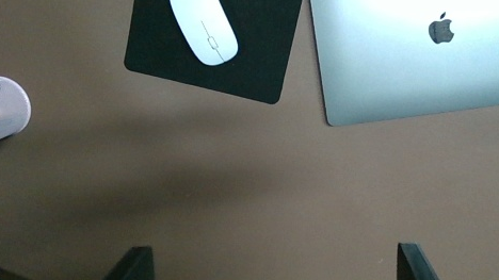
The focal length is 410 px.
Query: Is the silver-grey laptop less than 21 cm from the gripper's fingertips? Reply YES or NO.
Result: NO
